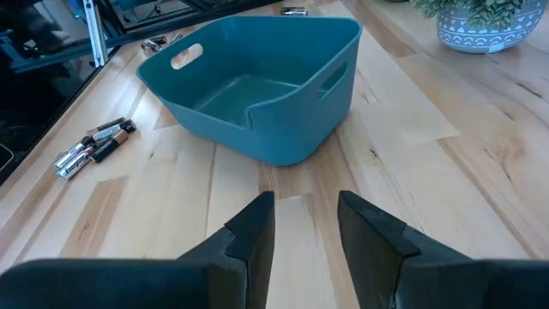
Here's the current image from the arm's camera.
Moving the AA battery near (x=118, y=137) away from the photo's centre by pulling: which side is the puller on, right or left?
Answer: Left
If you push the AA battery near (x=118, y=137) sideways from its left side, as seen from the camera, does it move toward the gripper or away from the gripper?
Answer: Toward the gripper
